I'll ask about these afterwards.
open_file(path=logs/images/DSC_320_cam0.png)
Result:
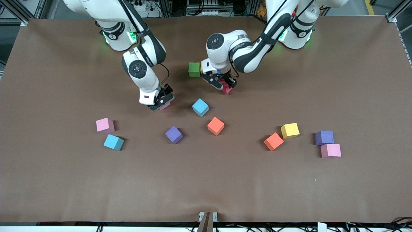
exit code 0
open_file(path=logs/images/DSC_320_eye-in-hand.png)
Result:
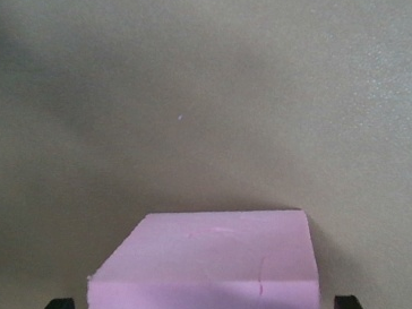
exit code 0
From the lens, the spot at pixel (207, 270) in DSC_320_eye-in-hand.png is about twelve centimetres away.
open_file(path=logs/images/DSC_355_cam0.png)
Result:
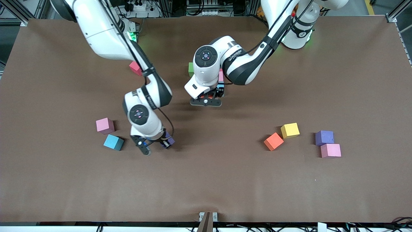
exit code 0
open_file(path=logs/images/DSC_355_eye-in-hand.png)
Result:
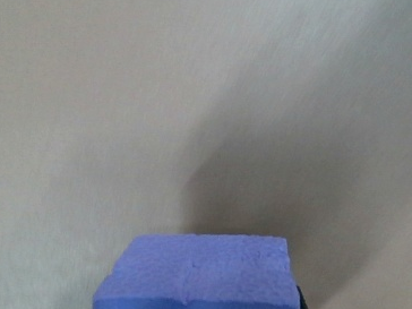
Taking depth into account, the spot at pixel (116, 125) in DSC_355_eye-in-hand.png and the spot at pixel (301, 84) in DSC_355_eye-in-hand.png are eight centimetres apart.
